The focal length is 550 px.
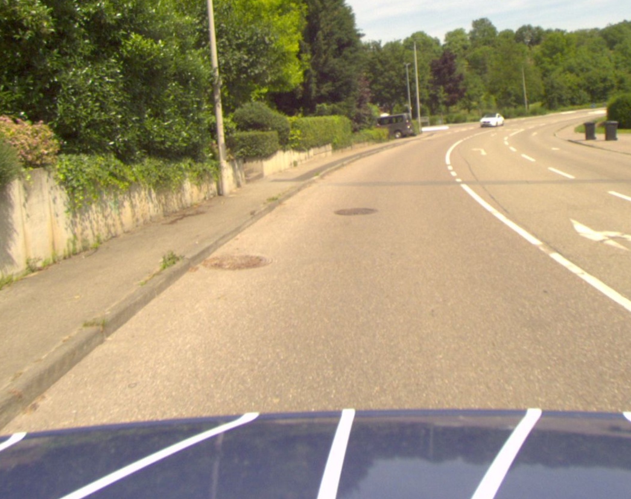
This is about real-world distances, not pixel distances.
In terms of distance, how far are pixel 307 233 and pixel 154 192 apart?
99.8 inches

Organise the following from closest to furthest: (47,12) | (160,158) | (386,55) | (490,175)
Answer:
(47,12) < (160,158) < (490,175) < (386,55)

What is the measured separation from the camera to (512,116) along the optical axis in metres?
74.9

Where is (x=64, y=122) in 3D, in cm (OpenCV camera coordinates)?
(-328, -169, 725)

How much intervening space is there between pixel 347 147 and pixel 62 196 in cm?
2124

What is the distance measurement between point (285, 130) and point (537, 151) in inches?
605

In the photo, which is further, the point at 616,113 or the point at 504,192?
the point at 616,113

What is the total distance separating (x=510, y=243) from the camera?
311 inches

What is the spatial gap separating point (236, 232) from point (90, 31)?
3465 millimetres

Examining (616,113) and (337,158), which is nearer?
(337,158)

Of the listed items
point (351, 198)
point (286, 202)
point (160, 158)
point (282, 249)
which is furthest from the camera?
point (351, 198)

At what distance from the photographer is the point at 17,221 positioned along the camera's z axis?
576 centimetres

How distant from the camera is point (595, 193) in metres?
12.4

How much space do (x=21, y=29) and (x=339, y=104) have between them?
21320mm

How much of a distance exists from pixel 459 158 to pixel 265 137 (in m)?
11.1

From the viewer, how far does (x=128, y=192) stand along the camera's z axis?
7808mm

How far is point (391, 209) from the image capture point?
37.0 ft

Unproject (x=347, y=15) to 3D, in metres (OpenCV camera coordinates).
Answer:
(1.78, -12.56, 27.85)

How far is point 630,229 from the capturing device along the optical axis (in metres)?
8.49

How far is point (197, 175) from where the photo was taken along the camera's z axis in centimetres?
1066

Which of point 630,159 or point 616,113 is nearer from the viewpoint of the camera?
point 630,159

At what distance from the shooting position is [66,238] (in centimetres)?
664

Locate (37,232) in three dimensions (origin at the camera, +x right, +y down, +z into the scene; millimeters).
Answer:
(-2896, -226, 6045)
